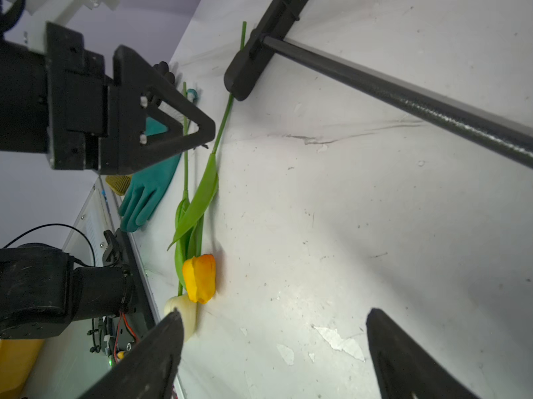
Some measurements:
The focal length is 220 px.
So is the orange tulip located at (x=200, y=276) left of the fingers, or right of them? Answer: left
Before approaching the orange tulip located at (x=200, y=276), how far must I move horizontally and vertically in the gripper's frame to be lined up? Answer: left: 7.4 centimeters, down: 8.1 centimeters
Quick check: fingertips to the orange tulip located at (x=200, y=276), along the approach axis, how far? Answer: approximately 10.4 centimeters
